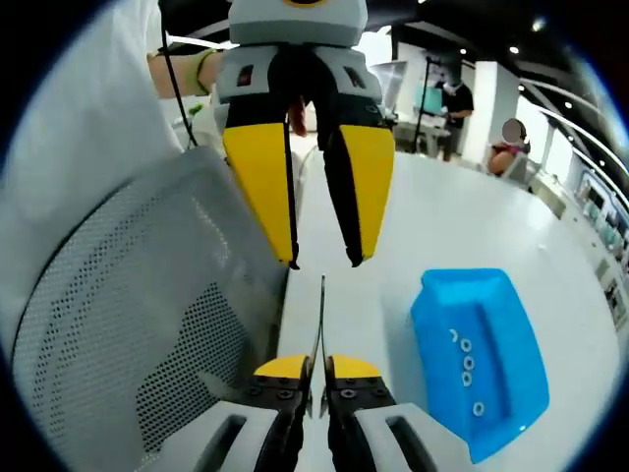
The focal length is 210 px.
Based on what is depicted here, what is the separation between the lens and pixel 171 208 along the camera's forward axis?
13.8 centimetres

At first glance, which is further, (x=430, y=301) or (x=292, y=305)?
(x=292, y=305)

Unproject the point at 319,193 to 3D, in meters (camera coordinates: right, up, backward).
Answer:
(0.006, 0.106, -0.362)

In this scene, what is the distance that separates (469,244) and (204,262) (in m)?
0.363

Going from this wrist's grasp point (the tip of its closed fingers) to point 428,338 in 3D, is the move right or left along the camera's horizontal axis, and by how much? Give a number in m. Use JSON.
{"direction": "right", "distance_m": 0.091}

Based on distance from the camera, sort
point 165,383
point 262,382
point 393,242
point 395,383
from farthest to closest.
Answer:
1. point 393,242
2. point 395,383
3. point 165,383
4. point 262,382

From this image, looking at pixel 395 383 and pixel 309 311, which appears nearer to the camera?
pixel 395 383

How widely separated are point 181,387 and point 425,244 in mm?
329

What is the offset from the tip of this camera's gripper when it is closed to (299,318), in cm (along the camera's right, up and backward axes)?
(-2.0, 0.0, -6.4)

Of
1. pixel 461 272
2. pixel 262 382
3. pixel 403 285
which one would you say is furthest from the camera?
pixel 403 285

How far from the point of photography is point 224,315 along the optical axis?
170 mm

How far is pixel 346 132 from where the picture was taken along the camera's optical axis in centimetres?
6.0

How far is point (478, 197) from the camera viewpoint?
41.4cm

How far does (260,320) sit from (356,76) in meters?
0.210

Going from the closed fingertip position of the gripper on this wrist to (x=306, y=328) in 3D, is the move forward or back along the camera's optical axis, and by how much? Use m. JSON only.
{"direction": "forward", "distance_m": 0.056}

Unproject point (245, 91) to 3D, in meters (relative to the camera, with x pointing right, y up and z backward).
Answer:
(-0.028, 0.063, -0.060)

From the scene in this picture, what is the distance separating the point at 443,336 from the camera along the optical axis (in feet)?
0.411

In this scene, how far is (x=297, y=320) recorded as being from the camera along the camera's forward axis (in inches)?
7.39

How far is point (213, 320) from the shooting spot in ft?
0.524

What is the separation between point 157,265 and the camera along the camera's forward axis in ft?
0.416

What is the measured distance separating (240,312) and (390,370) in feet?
0.479

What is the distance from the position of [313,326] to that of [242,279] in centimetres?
8.1

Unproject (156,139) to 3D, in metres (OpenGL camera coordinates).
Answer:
(-0.127, 0.091, -0.110)

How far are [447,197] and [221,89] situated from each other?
47.0 centimetres

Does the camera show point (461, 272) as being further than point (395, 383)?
Yes

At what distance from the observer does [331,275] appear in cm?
22.7

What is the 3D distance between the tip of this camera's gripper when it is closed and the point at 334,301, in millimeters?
81
